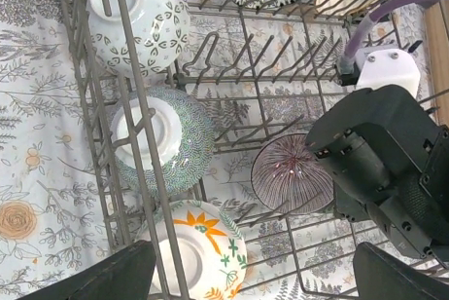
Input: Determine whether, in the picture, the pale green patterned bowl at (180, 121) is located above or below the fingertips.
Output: Above.
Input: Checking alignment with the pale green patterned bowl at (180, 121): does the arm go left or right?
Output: Left.
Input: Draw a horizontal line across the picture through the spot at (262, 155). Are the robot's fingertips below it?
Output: Yes.
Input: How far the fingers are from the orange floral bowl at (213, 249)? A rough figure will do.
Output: 209 mm.
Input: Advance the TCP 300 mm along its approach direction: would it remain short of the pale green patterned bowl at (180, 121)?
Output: No.
